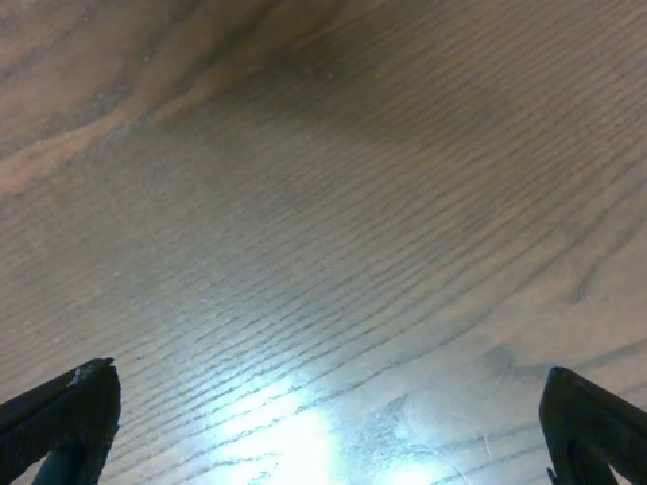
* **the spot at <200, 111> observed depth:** 20.8 cm
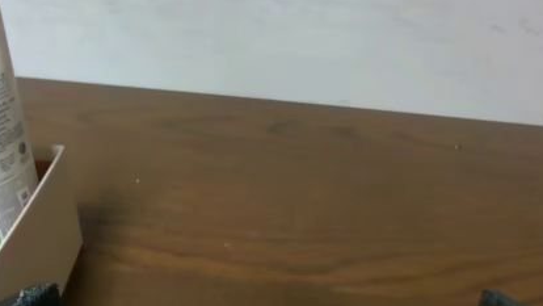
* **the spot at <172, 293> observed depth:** 30.4 cm
